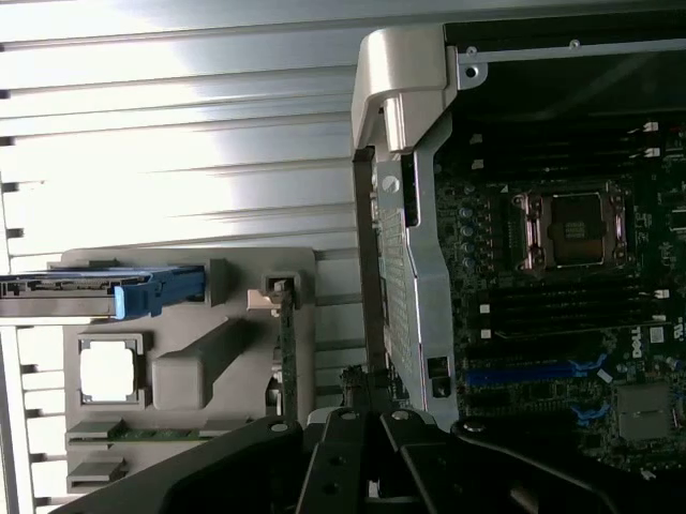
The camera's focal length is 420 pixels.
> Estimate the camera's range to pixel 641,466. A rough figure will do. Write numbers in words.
Thirty-six centimetres
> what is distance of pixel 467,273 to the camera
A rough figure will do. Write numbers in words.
Thirty-five centimetres
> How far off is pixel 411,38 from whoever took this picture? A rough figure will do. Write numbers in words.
Twenty centimetres
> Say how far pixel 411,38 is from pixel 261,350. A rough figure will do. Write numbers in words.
Twenty-seven centimetres
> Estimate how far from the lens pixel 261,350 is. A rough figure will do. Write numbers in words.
Thirty-seven centimetres
